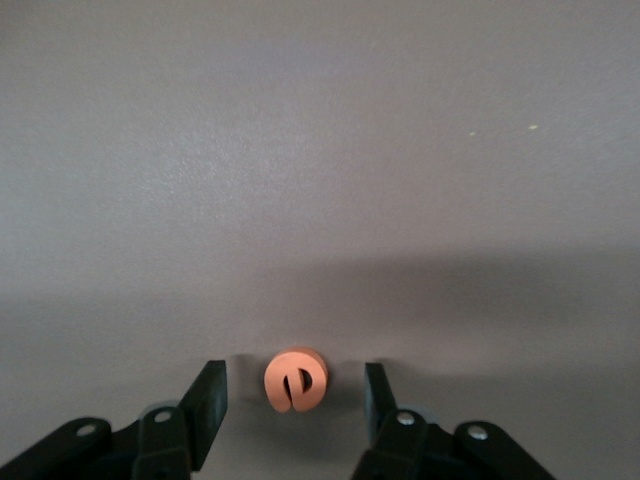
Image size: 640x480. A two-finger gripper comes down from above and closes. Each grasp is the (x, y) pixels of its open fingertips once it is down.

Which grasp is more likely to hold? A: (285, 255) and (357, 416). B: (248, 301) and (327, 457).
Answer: B

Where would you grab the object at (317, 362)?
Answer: [[245, 354], [351, 396]]

